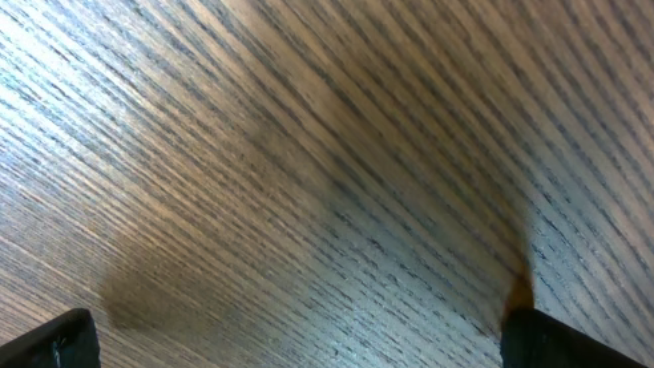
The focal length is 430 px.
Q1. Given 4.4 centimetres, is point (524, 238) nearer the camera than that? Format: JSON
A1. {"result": false}

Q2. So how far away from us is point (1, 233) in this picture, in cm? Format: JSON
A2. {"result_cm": 9.1}

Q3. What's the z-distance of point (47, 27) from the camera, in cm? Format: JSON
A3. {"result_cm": 7.1}

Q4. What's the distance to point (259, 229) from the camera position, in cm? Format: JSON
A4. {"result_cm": 9.0}

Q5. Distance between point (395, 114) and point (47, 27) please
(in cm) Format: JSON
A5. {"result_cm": 6.2}

